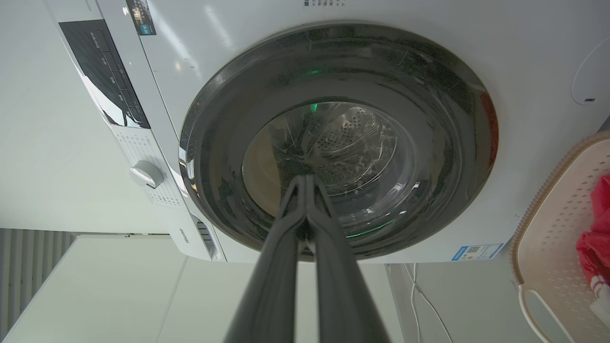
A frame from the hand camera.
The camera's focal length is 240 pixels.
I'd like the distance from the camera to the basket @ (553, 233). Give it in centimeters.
39.3
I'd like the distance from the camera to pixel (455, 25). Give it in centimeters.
28.0
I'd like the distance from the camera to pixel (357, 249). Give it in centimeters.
51.4
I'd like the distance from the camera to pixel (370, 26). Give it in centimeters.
27.1
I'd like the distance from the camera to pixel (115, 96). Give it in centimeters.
36.6
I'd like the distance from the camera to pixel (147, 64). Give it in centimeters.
32.5
